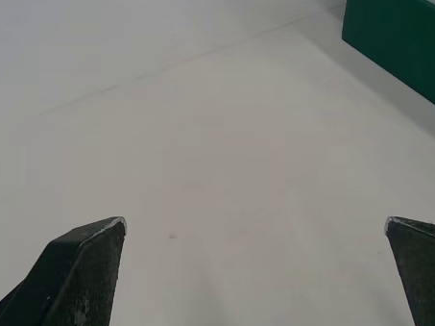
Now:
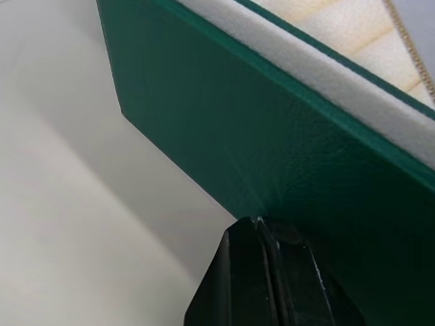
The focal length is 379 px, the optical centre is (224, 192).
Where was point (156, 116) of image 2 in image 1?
[372, 34]
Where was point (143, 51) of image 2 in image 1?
[375, 5]
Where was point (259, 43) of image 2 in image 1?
out of view
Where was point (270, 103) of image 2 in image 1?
[423, 12]
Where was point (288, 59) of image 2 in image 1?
out of view
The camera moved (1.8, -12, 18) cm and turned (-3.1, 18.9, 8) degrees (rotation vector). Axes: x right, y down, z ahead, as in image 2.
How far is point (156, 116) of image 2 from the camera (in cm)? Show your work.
Same point in image 1: (372, 34)
Lens distortion: small
With the camera's turn undone = (372, 34) rotated by (3.1, -18.9, -8) degrees = (219, 10)
Shift in y = 10 - 116 = -106 px
Pixels from centre = 10 - 192 = -182 px
Depth = (focal length * move down - pixels from centre * move ahead) / shift = (379 * (-12) - (-182) * 18) / (-106) = (-4548 - (-3276)) / (-106) = -1272 / (-106) = 12.0 cm
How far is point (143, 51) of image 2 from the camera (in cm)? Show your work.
Same point in image 1: (375, 5)
Lens distortion: small
With the camera's turn undone = (375, 5) rotated by (3.1, -18.9, -8) degrees = (218, -19)
Shift in x = 218 - 143 = 75 px
Pixels from centre = 218 - 224 = -6 px
Depth = (focal length * move right - pixels from centre * move ahead) / shift = (379 * 1.8 - (-6) * 18) / 75 = (682.2 - (-108)) / 75 = 790.2 / 75 = 10.5 cm
